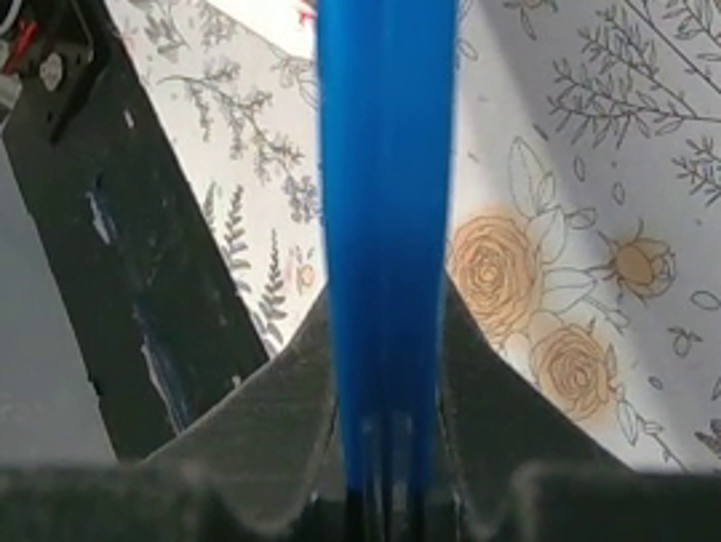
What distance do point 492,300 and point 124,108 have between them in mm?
249

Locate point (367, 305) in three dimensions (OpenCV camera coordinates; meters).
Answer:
(0.001, 0.002, 0.072)

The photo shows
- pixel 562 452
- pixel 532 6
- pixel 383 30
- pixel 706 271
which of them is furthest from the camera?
pixel 532 6

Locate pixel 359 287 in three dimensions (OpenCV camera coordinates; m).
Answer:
(0.000, 0.001, 0.071)

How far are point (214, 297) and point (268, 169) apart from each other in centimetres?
6.3

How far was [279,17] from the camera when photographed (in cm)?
15.3

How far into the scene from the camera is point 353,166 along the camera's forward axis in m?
0.066

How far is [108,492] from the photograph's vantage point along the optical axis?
0.035 metres

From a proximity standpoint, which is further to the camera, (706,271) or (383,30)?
(706,271)

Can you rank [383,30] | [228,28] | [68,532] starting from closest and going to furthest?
1. [68,532]
2. [383,30]
3. [228,28]

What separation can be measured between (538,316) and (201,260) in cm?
18.2

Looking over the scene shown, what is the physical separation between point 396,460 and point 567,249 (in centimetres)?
23.3

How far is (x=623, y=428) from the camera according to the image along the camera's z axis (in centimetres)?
29.2

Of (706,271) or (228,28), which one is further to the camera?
(228,28)

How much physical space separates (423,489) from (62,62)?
0.503m

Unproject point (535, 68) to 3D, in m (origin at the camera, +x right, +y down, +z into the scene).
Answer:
(0.053, -0.062, 0.313)

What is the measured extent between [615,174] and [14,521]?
10.73 inches

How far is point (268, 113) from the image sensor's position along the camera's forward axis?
1.358 ft

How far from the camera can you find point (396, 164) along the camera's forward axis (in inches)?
2.58

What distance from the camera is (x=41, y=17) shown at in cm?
56.0

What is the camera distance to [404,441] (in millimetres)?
80

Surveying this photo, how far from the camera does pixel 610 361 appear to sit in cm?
29.5
